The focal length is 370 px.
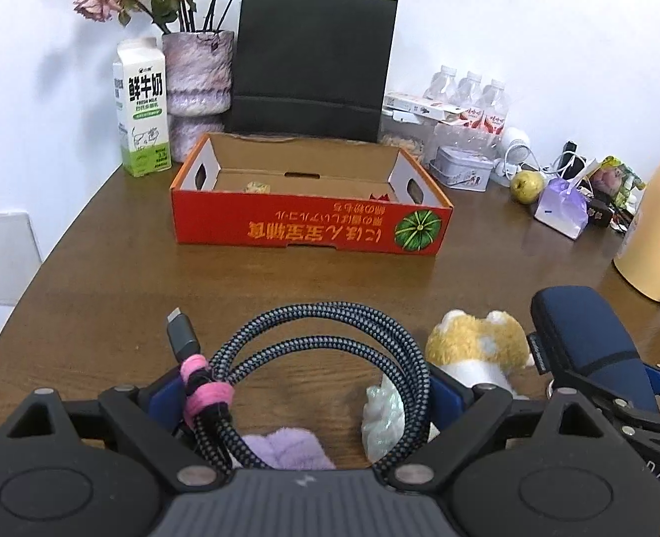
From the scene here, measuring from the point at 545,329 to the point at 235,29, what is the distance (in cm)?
69.2

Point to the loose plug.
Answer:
(182, 336)

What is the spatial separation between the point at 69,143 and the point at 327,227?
25.69 inches

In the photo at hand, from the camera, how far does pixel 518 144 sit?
2.324ft

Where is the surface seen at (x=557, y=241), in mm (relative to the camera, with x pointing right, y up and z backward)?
(410, 50, -577)

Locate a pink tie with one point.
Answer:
[204, 391]

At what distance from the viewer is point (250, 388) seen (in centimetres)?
27.5

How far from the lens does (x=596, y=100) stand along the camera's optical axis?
0.72 meters

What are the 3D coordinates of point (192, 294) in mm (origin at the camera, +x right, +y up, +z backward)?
(-136, -25, -351)

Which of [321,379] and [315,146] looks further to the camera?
[315,146]

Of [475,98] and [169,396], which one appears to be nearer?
[169,396]

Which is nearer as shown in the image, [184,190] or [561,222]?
[184,190]

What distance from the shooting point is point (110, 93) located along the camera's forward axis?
601mm

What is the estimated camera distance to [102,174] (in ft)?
2.30

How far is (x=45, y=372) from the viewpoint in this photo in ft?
0.79

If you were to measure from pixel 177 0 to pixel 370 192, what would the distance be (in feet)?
1.46

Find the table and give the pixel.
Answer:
(110,292)

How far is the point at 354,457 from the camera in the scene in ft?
0.78

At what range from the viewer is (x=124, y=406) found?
3.07 inches

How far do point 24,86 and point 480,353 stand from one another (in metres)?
0.95
